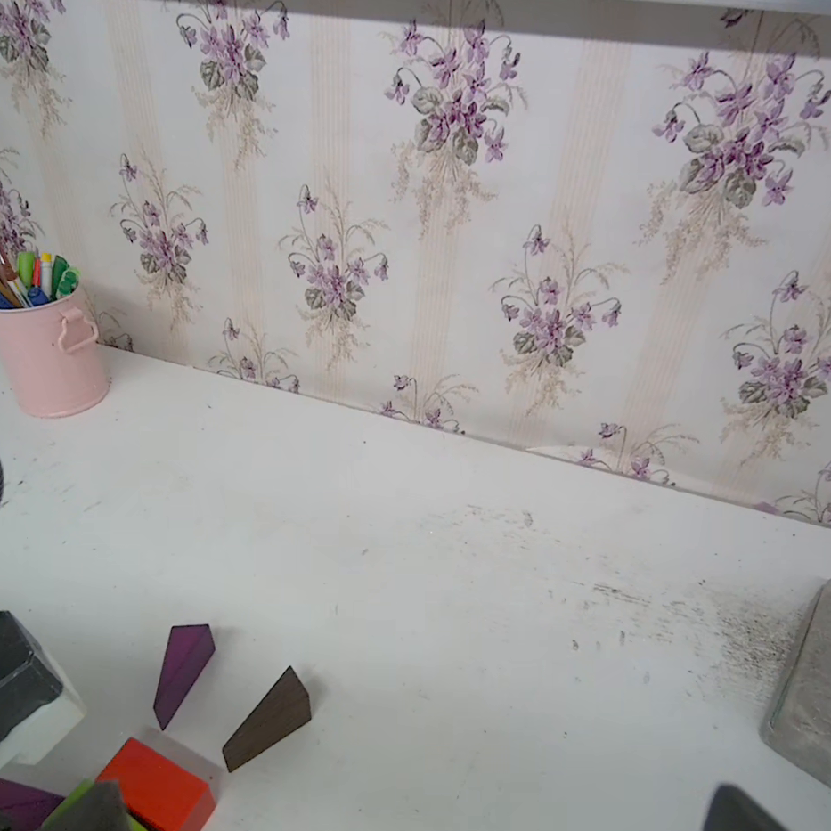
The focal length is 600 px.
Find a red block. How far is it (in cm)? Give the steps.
Pixel: (167, 798)
Opposite edges: (114, 757), (203, 826)
Span in the image = sqrt((203 - 114)^2 + (826 - 757)^2) = 113 px
Physical span: about 6.5 cm
Distance from the camera = focal length * physical span / span in the image = 600 * 6.5 / 113 = 34.5 cm
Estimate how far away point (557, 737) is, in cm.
41.2
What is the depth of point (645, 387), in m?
0.621
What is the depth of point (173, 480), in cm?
58.0
